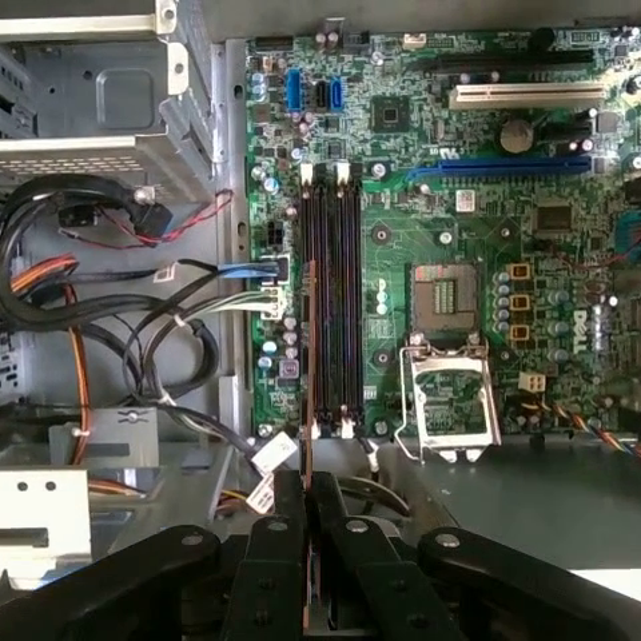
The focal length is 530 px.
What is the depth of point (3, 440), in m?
0.284
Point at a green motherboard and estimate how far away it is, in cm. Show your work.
Location: (494, 239)
Edge pixels: (251, 237), (639, 229)
Span in pixels = √((639 - 251)² + (237 - 229)²) = 388 px
Physical span ≈ 23.0 cm
Depth = focal length · physical span / span in pixels = 530 · 23.0 / 388 = 31.4 cm
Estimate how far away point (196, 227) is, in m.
0.331
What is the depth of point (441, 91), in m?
0.313
